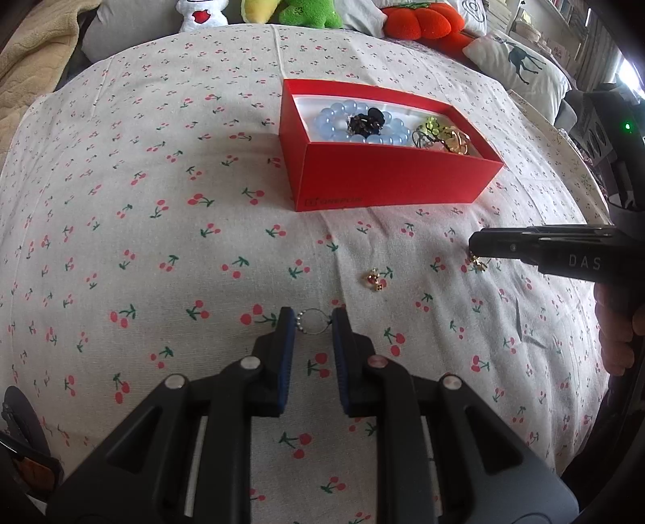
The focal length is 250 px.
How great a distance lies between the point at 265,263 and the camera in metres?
0.135

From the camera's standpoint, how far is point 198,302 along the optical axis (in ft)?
0.389

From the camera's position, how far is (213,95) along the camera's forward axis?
0.211 metres

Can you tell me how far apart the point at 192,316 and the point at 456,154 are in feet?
0.623

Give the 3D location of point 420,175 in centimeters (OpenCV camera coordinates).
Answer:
(7.4, -5.4, 15.3)

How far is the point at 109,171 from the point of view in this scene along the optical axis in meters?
0.152

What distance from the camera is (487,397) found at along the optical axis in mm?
106

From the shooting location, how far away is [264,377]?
0.227 ft

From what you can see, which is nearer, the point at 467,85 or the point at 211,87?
the point at 211,87

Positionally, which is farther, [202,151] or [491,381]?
[202,151]

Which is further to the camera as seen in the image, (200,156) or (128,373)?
(200,156)

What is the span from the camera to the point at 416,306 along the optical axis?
0.457 ft

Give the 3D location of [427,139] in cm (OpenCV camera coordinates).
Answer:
(9.5, -9.4, 17.3)

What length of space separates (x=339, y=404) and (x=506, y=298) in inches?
6.01

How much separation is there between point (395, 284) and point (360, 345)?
0.227 ft

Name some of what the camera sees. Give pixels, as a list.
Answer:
- small silver hoop [313, 320]

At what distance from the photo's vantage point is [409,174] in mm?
150

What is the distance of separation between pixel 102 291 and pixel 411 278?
0.194 metres
